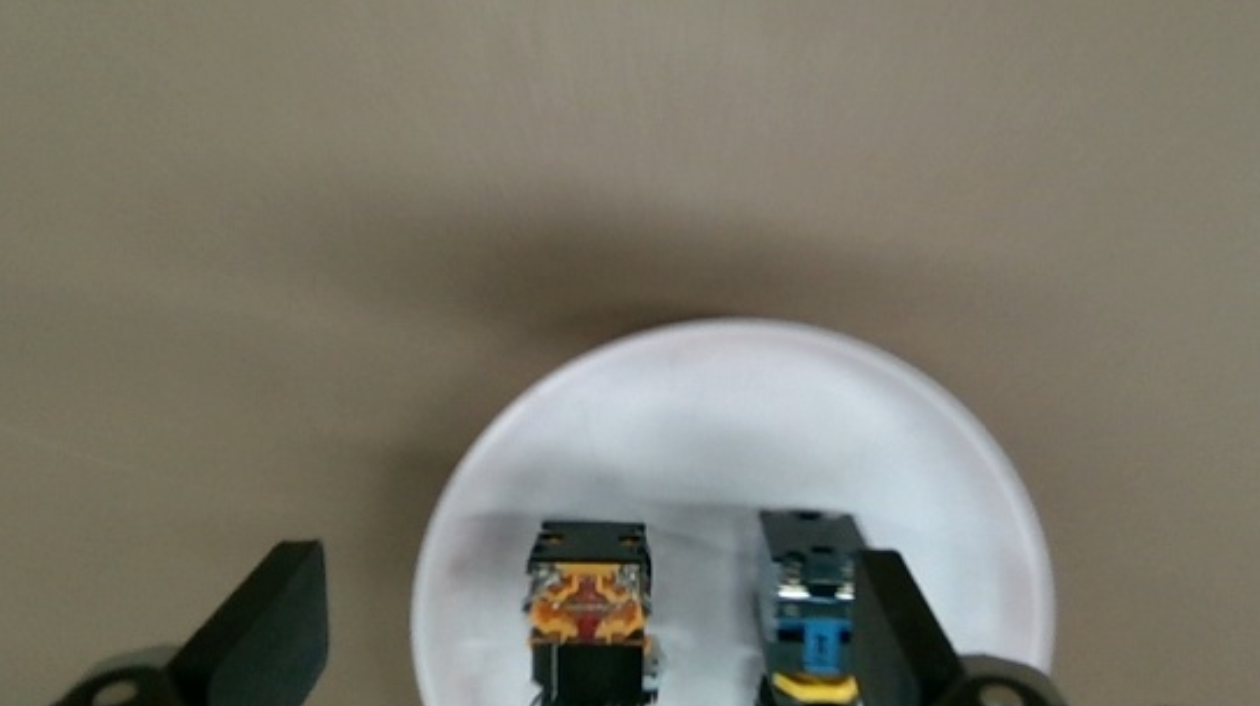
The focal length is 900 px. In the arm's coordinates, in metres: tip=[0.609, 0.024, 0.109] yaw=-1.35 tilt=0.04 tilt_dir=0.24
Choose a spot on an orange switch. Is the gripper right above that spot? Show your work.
Orange switch: pixel (589, 635)
Spot straight below the gripper: (617, 417)
Gap right in the image ≈ -0.008 m
Gap up in the image ≈ -0.053 m
Image right, in the arm's axes = (cos(yaw), sin(yaw)) = (cos(-1.35), sin(-1.35)) = (0.219, -0.976)
Image up, in the arm's axes = (-sin(yaw), cos(yaw)) = (0.976, 0.219)
Move = gap right × image right + gap up × image up = -0.008 × (0.219, -0.976) + (-0.053) × (0.976, 0.219) = (-0.053, -0.004) m
Target = tip + move = (0.609, 0.024) + (-0.053, -0.004) = (0.556, 0.020) m
Length of the move = √((-0.053)² + (-0.004)²) = 0.053 m
Lined up (within 0.02 m)? 0.053 ≥ 0.02, so no
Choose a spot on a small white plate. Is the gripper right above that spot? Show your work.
Small white plate: pixel (719, 405)
Spot straight below the gripper: (617, 417)
Gap right in the image ≈ 0.030 m
Gap up in the image ≈ 0.004 m
Image right, in the arm's axes = (cos(yaw), sin(yaw)) = (cos(-1.35), sin(-1.35)) = (0.219, -0.976)
Image up, in the arm's axes = (-sin(yaw), cos(yaw)) = (0.976, 0.219)
Move = gap right × image right + gap up × image up = 0.030 × (0.219, -0.976) + 0.004 × (0.976, 0.219) = (0.010, -0.028) m
Target = tip + move = (0.609, 0.024) + (0.010, -0.028) = (0.619, -0.004) m
Length of the move = √(0.010² + (-0.028)²) = 0.030 m
Lined up (within 0.02 m)? 0.030 ≥ 0.02, so no
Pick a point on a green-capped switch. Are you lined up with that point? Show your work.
Green-capped switch: pixel (810, 670)
Spot straight below the gripper: (617, 417)
Gap right in the image ≈ 0.051 m
Gap up in the image ≈ -0.063 m
Image right, in the arm's axes = (cos(yaw), sin(yaw)) = (cos(-1.35), sin(-1.35)) = (0.219, -0.976)
Image up, in the arm's axes = (-sin(yaw), cos(yaw)) = (0.976, 0.219)
Move = gap right × image right + gap up × image up = 0.051 × (0.219, -0.976) + (-0.063) × (0.976, 0.219) = (-0.050, -0.064) m
Target = tip + move = (0.609, 0.024) + (-0.050, -0.064) = (0.559, -0.040) m
Length of the move = √((-0.050)² + (-0.064)²) = 0.081 m
Lined up (within 0.02 m)? 0.081 ≥ 0.02, so no
